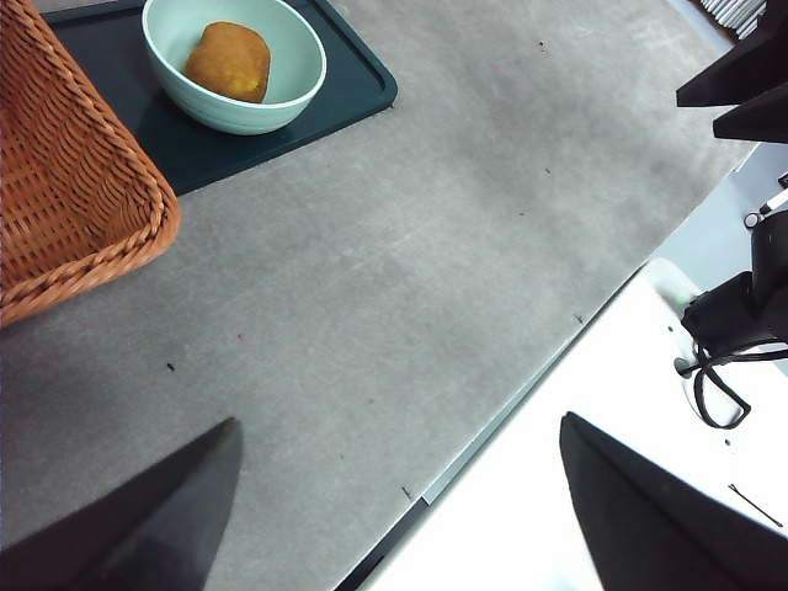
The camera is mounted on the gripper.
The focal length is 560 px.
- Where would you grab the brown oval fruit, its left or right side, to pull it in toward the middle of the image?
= right
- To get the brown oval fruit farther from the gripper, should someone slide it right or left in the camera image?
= left
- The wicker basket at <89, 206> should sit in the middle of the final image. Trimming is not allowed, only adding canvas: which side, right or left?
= left
